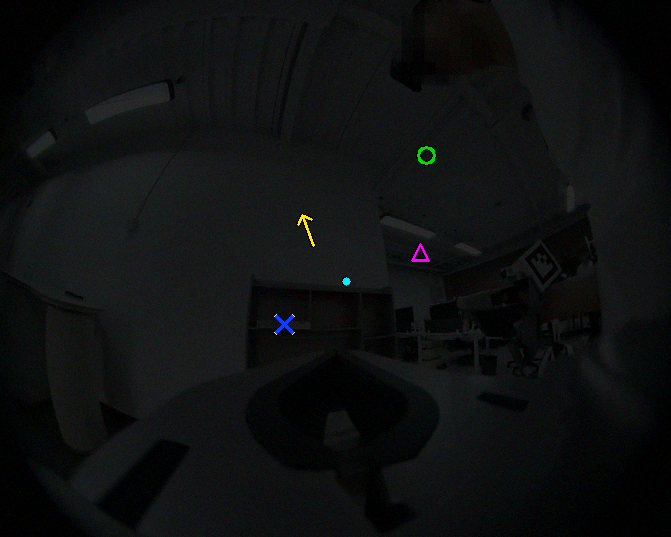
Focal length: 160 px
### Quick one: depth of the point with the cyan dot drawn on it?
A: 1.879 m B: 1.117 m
B

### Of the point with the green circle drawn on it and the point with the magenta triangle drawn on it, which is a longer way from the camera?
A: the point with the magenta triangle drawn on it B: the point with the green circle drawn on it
A

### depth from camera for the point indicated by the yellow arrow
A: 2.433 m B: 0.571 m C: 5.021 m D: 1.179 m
D

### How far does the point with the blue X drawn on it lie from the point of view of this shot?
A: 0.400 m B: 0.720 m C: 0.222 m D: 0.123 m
B

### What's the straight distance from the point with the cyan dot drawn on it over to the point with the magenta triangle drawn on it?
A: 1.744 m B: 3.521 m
B

